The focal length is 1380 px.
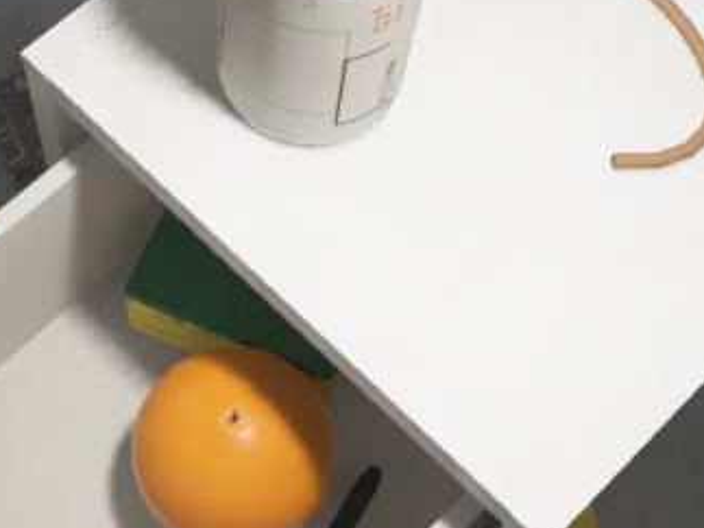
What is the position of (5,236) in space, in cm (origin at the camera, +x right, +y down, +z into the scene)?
(-12.9, -1.0, 50.3)

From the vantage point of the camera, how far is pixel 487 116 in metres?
0.490

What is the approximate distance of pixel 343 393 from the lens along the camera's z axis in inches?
23.43

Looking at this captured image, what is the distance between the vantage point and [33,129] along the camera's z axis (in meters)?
1.122

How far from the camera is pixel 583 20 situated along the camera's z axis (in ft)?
1.676

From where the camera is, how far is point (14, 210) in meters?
0.503

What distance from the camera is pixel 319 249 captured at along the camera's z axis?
18.23 inches

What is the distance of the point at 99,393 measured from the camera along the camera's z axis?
0.585 metres

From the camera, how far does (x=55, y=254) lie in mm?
549

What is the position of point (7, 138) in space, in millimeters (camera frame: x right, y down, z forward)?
(-284, -104, 1117)

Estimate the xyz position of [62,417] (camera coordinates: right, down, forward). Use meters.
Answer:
(-0.124, 0.066, 0.578)

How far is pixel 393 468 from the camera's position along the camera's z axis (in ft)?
1.914
